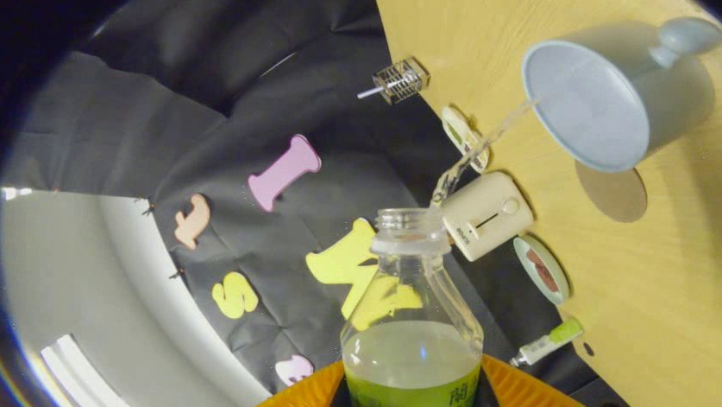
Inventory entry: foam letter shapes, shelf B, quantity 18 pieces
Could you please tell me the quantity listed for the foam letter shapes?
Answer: 18 pieces
The point at pixel (x=616, y=193) is how far from the camera (mm)? Reply in plain English.
Answer: The photo places the point at pixel (x=616, y=193) at a depth of 228 mm.
Please tell me the depth of the green cap at pixel (x=549, y=342) as seen from the camera. I need it in mm. Reply in plain English.
Answer: From where the picture was taken, the green cap at pixel (x=549, y=342) is about 502 mm away.
Distance from camera: which is greater, the point at (x=197, y=186) or the point at (x=517, y=316)? Reply in plain English.
Answer: Between the point at (x=517, y=316) and the point at (x=197, y=186), the one that lies farther from the camera is the point at (x=197, y=186).
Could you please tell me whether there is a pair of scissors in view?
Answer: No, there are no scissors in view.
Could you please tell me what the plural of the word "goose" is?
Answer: The plural of "goose" is "geese".
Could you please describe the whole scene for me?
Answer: Liquid is being poured from a cup into an open clear bottle that already holds some green liquid. Several small items sit on a pale wooden surface, including a cream-coloured device with a slot. Colourful letter shapes are spread out against a black backdrop.
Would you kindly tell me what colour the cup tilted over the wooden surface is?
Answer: The cup is a pale greyish blue.
Determine the distance from the green cap at pixel (x=549, y=342) to the point at pixel (x=616, y=193). I need it in mm. Reply in plain English.
Answer: The distance from the green cap at pixel (x=549, y=342) to the point at pixel (x=616, y=193) is 538 mm.
